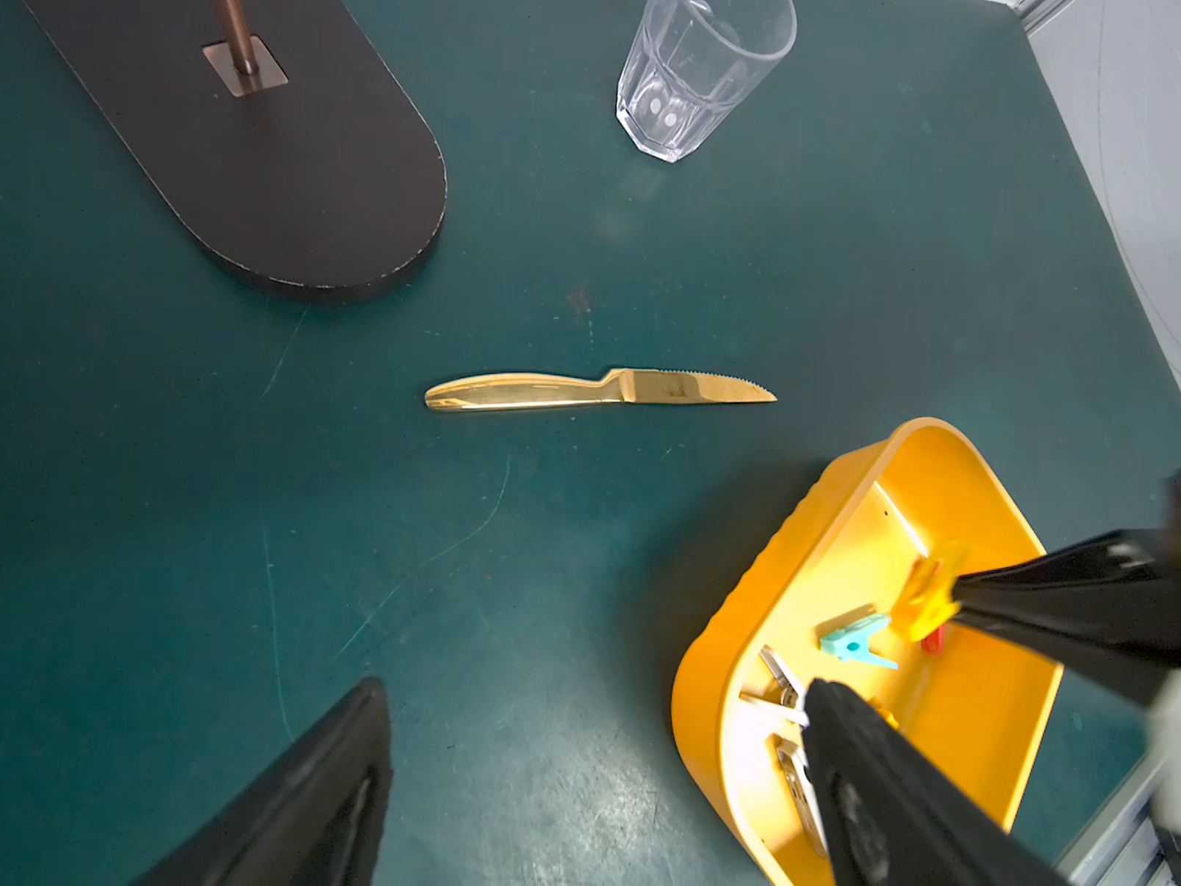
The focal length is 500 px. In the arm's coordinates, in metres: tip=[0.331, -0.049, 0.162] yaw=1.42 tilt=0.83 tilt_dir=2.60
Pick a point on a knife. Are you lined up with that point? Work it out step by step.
Knife: pixel (629, 385)
Where the gripper would land if lowered straight down: (480, 639)
Gap right in the image ≈ 0.075 m
Gap up in the image ≈ 0.127 m
Image right, in the arm's axes = (cos(yaw), sin(yaw)) = (cos(1.42), sin(1.42)) = (0.150, 0.989)
Image up, in the arm's axes = (-sin(yaw), cos(yaw)) = (-0.989, 0.150)
Move = gap right · image right + gap up · image up = 0.075 · (0.150, 0.989) + 0.127 · (-0.989, 0.150) = (-0.114, 0.093) m
Goal = tip + move = (0.331, -0.049) + (-0.114, 0.093) = (0.217, 0.044) m
Distance to move = √((-0.114)² + 0.093²) = 0.147 m
Lined up (within 0.02 m)? 0.147 ≥ 0.02, so no
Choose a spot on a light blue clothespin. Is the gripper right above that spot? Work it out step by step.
Light blue clothespin: pixel (846, 644)
Where the gripper would land if lowered straight down: (480, 639)
Gap right in the image ≈ 0.211 m
Gap up in the image ≈ -0.009 m
Image right, in the arm's axes = (cos(yaw), sin(yaw)) = (cos(1.42), sin(1.42)) = (0.150, 0.989)
Image up, in the arm's axes = (-sin(yaw), cos(yaw)) = (-0.989, 0.150)
Move = gap right · image right + gap up · image up = 0.211 · (0.150, 0.989) + (-0.009) · (-0.989, 0.150) = (0.041, 0.207) m
Goal = tip + move = (0.331, -0.049) + (0.041, 0.207) = (0.372, 0.158) m
Distance to move = √(0.041² + 0.207²) = 0.211 m
Lined up (within 0.02 m)? 0.211 ≥ 0.02, so no
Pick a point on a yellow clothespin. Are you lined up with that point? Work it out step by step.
Yellow clothespin: pixel (925, 607)
Where the gripper would land if lowered straight down: (480, 639)
Gap right in the image ≈ 0.272 m
Gap up in the image ≈ 0.010 m
Image right, in the arm's axes = (cos(yaw), sin(yaw)) = (cos(1.42), sin(1.42)) = (0.150, 0.989)
Image up, in the arm's axes = (-sin(yaw), cos(yaw)) = (-0.989, 0.150)
Move = gap right · image right + gap up · image up = 0.272 · (0.150, 0.989) + 0.010 · (-0.989, 0.150) = (0.031, 0.271) m
Goal = tip + move = (0.331, -0.049) + (0.031, 0.271) = (0.362, 0.222) m
Distance to move = √(0.031² + 0.271²) = 0.273 m
Lined up (within 0.02 m)? 0.273 ≥ 0.02, so no
